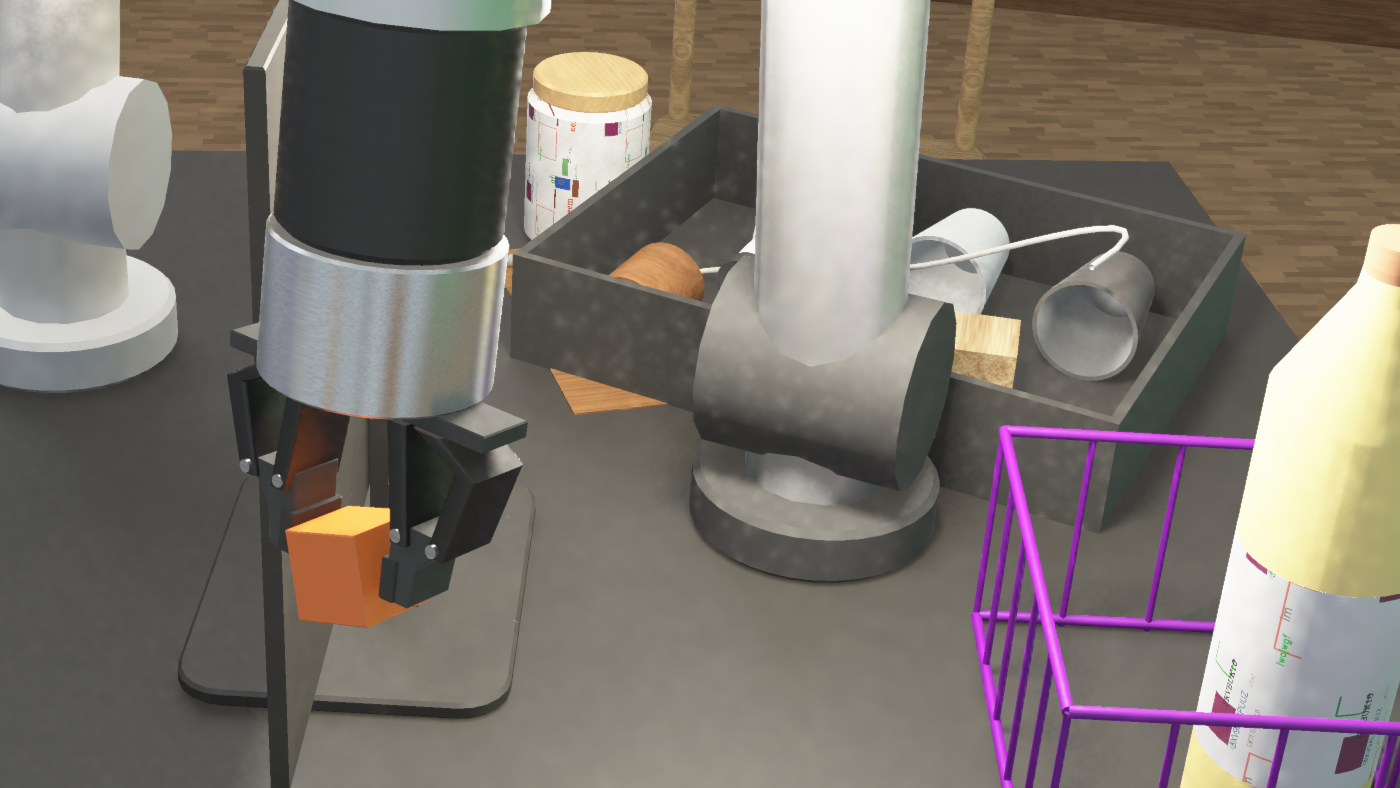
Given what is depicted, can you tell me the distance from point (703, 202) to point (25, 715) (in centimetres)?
72.2

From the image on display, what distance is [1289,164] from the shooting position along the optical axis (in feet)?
13.661

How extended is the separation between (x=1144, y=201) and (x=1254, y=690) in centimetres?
76.4

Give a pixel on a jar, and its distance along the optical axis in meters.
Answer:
(581, 131), 1.539 meters

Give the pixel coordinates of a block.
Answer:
(342, 567)

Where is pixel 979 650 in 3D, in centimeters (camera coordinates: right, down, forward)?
(15.0, 13.8, 120.4)

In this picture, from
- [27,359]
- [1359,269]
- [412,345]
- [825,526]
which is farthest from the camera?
[1359,269]

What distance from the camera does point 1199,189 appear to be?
403.7 centimetres

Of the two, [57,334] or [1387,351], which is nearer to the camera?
[1387,351]

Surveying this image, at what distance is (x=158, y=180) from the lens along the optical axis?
1.406 metres

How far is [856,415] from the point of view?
3.980 feet

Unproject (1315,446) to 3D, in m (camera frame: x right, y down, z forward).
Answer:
(0.268, 0.023, 0.977)

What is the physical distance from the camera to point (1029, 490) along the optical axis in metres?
1.332

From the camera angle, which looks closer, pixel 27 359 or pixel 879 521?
pixel 879 521

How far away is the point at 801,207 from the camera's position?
3.809ft

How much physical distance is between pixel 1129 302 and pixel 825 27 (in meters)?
0.434

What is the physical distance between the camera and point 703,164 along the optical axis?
1.657 meters

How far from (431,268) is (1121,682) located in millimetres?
632

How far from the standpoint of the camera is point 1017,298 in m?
1.579
